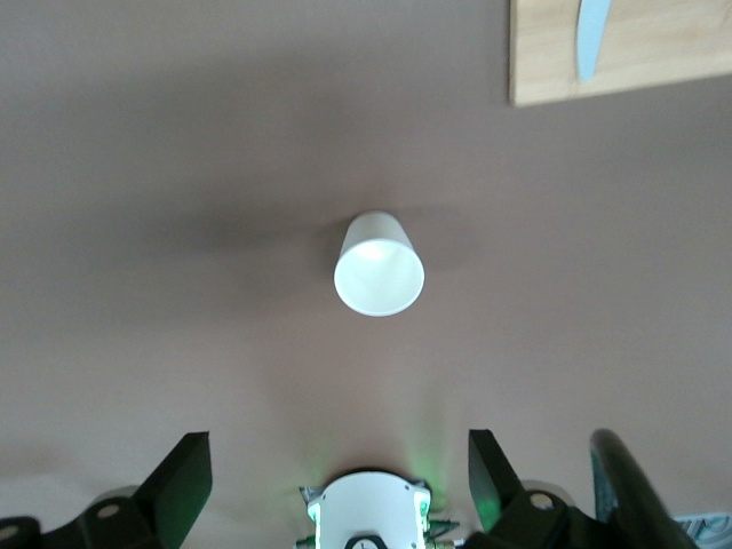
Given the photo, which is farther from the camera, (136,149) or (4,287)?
(4,287)

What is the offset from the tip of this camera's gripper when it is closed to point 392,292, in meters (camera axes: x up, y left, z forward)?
(0.046, -0.033, 0.234)

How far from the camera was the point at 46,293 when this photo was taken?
46.7 cm

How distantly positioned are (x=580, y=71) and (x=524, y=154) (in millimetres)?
80

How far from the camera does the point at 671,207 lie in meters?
0.441

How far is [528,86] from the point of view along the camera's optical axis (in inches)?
14.33

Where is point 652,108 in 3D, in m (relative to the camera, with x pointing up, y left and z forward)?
(0.149, -0.252, 0.389)

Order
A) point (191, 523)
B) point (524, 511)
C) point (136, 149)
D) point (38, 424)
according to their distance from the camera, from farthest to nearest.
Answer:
point (38, 424)
point (136, 149)
point (191, 523)
point (524, 511)

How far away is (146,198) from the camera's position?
1.365 feet

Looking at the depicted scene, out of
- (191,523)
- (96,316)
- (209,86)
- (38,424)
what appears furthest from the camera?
(38,424)

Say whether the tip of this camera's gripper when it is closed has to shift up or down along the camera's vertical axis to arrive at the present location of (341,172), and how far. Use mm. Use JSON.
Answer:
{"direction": "up", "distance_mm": 156}

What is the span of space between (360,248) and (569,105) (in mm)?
222

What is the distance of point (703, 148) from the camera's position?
410 mm

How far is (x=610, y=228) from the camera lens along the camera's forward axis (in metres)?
0.451

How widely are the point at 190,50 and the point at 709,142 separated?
0.468 meters

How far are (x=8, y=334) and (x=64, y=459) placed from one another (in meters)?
0.221

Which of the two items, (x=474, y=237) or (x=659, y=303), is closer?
(x=474, y=237)

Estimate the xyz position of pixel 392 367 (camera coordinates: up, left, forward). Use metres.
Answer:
(-0.112, -0.030, 0.541)

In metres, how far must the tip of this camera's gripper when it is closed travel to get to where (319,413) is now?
0.435

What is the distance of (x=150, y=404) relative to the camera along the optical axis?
55.9cm

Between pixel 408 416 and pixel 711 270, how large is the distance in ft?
1.287

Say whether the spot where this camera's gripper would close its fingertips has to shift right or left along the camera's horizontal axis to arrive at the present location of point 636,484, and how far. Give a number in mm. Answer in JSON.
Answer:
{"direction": "right", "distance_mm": 76}

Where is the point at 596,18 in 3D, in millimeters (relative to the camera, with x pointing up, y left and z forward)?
(200, -177, 340)

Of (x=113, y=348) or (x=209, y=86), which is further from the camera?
(x=113, y=348)

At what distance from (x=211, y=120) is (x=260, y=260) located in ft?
0.465

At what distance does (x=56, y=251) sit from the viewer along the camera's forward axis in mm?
441

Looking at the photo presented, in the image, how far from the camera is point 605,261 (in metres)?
0.472
